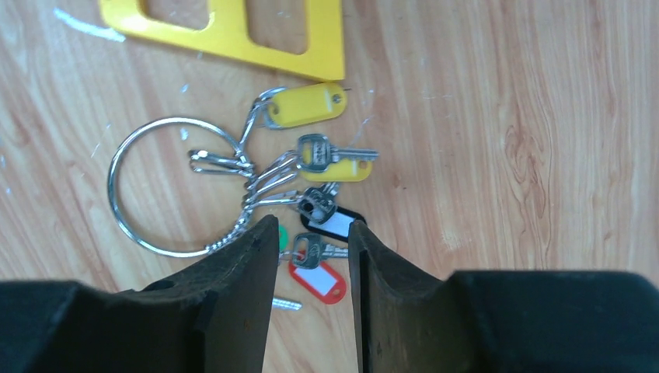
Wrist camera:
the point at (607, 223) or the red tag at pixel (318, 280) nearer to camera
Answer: red tag at pixel (318, 280)
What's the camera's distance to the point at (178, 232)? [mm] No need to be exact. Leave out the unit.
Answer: 207
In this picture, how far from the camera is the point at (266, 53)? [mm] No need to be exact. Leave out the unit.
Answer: 185
